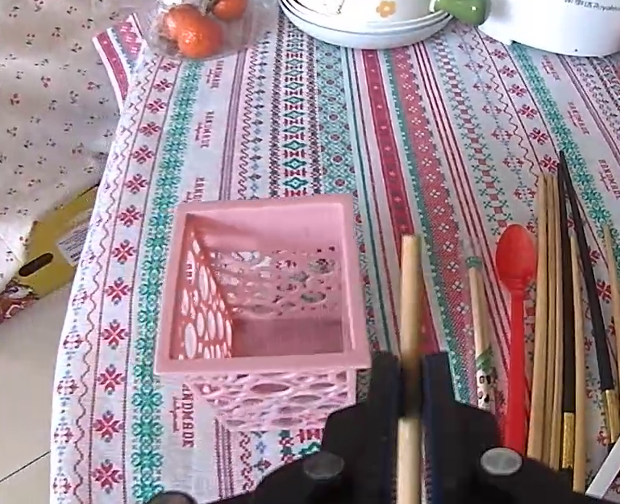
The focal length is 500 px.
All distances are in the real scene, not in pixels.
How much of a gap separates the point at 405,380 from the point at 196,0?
40.5 centimetres

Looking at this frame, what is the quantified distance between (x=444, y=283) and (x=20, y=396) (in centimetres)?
59.6

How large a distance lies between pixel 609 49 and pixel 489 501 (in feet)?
1.578

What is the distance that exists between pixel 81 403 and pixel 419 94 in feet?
1.106

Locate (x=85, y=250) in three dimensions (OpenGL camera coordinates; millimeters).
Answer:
(-158, 1, -321)

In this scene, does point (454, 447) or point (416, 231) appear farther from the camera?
point (416, 231)

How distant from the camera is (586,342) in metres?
0.260

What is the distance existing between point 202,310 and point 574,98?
1.199 feet

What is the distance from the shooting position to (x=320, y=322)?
0.279 meters

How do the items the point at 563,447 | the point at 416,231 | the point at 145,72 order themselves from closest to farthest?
the point at 563,447 < the point at 416,231 < the point at 145,72

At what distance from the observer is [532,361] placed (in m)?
0.255

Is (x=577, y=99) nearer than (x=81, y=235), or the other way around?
(x=577, y=99)

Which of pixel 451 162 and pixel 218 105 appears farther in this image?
pixel 218 105

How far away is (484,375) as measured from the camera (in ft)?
0.815

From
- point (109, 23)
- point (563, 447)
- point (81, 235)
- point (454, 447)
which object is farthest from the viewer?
point (81, 235)

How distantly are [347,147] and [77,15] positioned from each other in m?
0.382

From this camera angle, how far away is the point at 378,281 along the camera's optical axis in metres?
0.293

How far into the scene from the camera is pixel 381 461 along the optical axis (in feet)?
0.277

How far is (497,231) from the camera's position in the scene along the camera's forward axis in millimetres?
309

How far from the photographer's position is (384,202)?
325mm

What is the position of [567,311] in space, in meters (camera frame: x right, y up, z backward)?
(0.154, -0.037, -0.270)

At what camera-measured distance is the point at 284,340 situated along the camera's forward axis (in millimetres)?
275

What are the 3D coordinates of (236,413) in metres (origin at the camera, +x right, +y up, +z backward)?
(-0.036, -0.074, -0.220)
